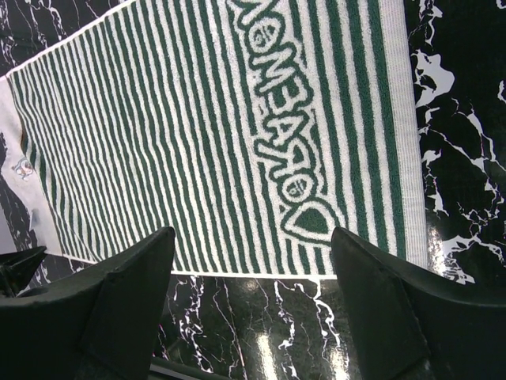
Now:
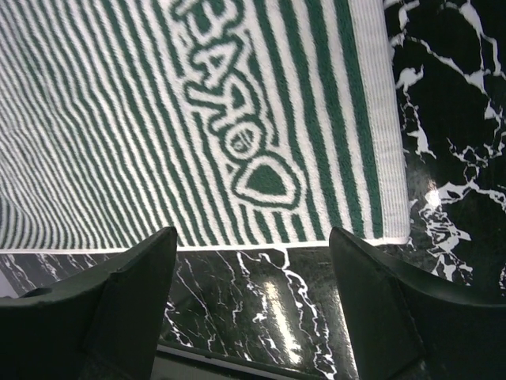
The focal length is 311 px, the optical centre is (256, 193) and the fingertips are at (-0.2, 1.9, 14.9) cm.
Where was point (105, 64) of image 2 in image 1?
[191, 119]
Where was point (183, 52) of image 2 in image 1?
[259, 118]
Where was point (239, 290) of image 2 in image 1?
[271, 316]
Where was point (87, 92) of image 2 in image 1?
[169, 137]
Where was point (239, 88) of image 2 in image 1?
[301, 148]
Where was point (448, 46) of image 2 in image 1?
[459, 138]
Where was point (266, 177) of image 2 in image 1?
[313, 218]
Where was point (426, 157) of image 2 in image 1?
[441, 214]
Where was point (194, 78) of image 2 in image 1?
[264, 137]
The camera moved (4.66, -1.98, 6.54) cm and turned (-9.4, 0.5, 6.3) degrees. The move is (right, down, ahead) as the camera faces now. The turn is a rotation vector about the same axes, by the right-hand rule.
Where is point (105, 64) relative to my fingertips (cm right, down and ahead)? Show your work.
In image 1: (191, 119)
Lens distortion: small
Corrected for the turn = (191, 119) rotated by (9.4, -0.5, -6.3) degrees = (174, 71)
Parallax in x = 174 - 105 = 69 px
Pixels from centre = 174 - 256 = -82 px
Depth = (focal length * move right - pixels from centre * move ahead) / parallax = (311 * 4.66 - (-82) * 6.54) / 69 = (1449.26 - (-536.28)) / 69 = 1985.54 / 69 = 28.8 cm
Right of the camera ≈ -14.1 cm
Down from the camera ≈ -12.1 cm
Offset = (right, down, depth) - fingertips = (-14.1, -12.1, 28.8) - (-0.2, 1.9, 14.9) = (-13.9, -14.0, 13.9) cm
Between the fingers? no
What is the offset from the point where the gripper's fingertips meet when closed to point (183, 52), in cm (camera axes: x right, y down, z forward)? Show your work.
In image 1: (259, 118)
Lens distortion: small
Corrected for the turn = (259, 118) rotated by (9.4, -0.5, -6.3) degrees = (245, 62)
Parallax in x = 245 - 183 = 62 px
Pixels from centre = 245 - 256 = -11 px
Depth = (focal length * move right - pixels from centre * move ahead) / parallax = (311 * 4.66 - (-11) * 6.54) / 62 = (1449.26 - (-71.94)) / 62 = 1521.2 / 62 = 24.5 cm
Right of the camera = (x - centre x) * depth / focal length = (183 - 256) * 24.5 / 311 = -5.8 cm
Down from the camera = (y - centre y) * depth / focal length = (52 - 193) * 24.5 / 311 = -11.1 cm
Offset = (right, down, depth) - fingertips = (-5.8, -11.1, 24.5) - (-0.2, 1.9, 14.9) = (-5.6, -13.0, 9.6) cm
Between the fingers? no
